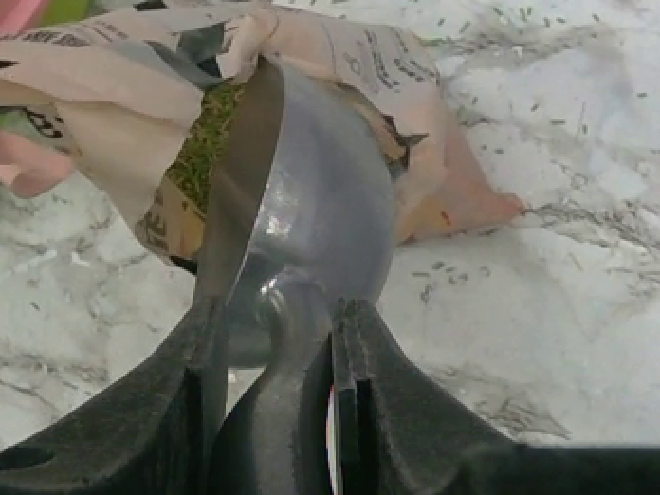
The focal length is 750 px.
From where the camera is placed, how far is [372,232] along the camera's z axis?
173 millimetres

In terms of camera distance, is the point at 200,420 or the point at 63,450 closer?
the point at 63,450

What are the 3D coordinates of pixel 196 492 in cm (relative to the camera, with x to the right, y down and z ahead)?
(-1.8, 3.3, 10.2)

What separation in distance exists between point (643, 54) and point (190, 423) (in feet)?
1.268

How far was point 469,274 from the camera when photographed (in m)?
0.431

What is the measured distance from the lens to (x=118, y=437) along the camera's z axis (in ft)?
0.264

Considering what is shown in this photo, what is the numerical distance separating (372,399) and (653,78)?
375 millimetres

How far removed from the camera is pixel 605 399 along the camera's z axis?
412mm

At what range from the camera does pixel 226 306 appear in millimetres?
154

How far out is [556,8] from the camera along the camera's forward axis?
0.420 metres

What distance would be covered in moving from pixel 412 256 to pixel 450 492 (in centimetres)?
39.7

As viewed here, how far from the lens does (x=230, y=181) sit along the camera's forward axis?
0.173 m

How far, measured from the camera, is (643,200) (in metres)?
0.408

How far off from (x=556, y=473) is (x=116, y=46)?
0.209 m

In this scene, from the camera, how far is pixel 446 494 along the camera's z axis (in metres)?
0.044

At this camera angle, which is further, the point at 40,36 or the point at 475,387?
the point at 475,387

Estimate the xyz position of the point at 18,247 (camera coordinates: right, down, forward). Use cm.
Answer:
(-21.3, 0.0, 50.6)

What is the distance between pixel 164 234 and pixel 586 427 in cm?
28.0

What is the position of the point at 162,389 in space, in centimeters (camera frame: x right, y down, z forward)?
(-2.1, 1.8, 9.5)

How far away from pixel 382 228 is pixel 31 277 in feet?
1.287

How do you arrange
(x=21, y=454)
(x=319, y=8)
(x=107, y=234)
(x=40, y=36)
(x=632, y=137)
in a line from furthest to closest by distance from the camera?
(x=107, y=234), (x=319, y=8), (x=632, y=137), (x=40, y=36), (x=21, y=454)

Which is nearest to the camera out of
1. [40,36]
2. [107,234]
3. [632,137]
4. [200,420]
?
[200,420]
